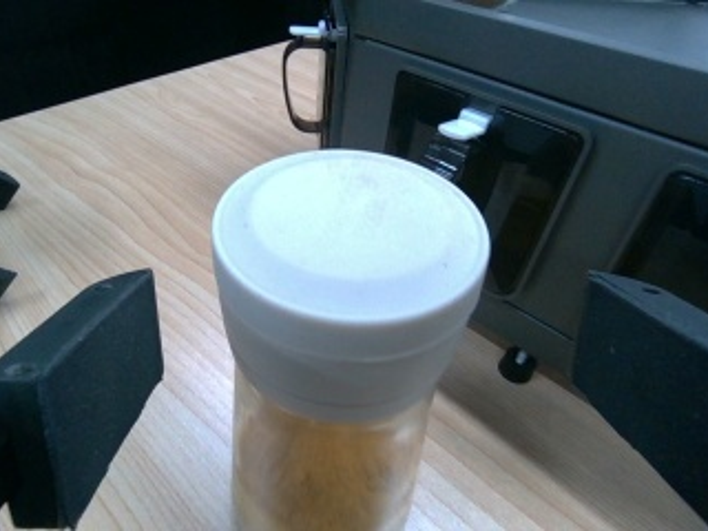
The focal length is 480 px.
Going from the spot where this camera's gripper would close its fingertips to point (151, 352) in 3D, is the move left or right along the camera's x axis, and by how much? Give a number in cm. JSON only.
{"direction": "left", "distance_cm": 4.1}

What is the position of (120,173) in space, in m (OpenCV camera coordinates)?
(-0.173, -0.068, 0.346)

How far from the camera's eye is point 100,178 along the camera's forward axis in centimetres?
33.9

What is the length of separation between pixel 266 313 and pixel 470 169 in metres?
0.132

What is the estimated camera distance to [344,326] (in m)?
0.082

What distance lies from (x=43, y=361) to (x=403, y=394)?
2.59 inches

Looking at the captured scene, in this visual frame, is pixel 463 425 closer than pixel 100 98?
Yes

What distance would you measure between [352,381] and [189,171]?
0.305 m

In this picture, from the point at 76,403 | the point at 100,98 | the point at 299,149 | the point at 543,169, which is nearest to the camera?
the point at 76,403

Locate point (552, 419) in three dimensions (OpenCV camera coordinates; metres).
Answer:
(0.091, 0.071, 0.227)

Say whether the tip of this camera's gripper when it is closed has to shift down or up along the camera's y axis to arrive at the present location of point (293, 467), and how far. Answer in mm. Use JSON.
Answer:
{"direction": "down", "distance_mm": 44}

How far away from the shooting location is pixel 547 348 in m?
0.222

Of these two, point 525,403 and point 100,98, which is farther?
point 100,98

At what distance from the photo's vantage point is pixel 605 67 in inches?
6.27

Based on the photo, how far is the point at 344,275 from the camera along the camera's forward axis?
3.35 inches

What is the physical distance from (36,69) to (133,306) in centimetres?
122.9

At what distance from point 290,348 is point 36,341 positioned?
0.133 ft

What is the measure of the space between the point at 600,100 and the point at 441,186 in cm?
9.1

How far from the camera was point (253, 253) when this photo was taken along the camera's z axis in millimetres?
88

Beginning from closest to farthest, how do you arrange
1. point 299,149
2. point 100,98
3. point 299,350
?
point 299,350 < point 299,149 < point 100,98

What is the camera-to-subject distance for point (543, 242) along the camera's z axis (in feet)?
0.643

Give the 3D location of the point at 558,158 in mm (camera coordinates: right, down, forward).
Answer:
(73, -39, 178)

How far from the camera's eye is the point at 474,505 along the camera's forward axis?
195 mm

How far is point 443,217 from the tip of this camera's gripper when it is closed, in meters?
0.027

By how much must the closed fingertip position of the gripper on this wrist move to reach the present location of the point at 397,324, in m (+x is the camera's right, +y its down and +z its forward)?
(0.006, 0.004, -0.030)

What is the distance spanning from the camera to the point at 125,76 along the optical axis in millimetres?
1175

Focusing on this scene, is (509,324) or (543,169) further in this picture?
(509,324)
